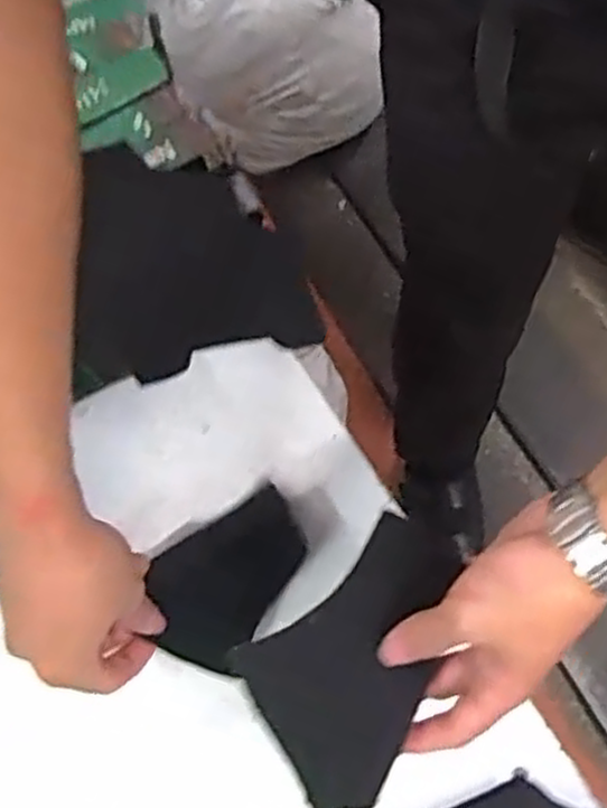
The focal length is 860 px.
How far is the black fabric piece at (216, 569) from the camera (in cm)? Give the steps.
Opposite edges: (274, 487), (168, 653)
True size ≈ 12.8 cm
Size in pixels = √((274 − 168)² + (653 − 487)²) = 197 px
Distance from the camera = focal length × true size ÷ size in pixels = 860 × 12.8 ÷ 197 = 55.9 cm
